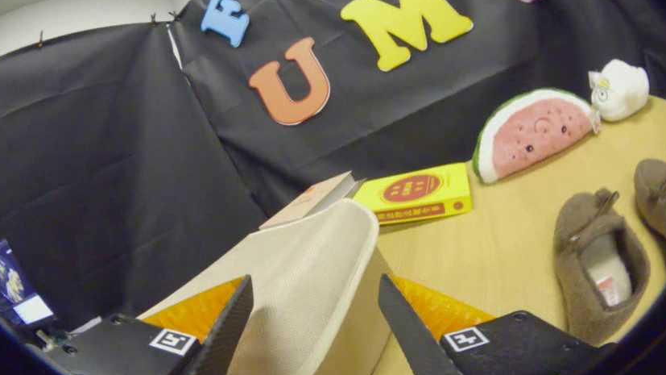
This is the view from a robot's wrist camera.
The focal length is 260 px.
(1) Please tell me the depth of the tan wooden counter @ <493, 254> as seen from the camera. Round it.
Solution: roughly 29 cm
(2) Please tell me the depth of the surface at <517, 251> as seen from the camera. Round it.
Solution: roughly 26 cm
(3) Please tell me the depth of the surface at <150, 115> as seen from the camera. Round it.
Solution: roughly 85 cm
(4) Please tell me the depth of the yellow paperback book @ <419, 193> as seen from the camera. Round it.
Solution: roughly 50 cm
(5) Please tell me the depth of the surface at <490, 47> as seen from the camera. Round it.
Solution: roughly 56 cm
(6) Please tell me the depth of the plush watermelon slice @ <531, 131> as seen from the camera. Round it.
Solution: roughly 38 cm
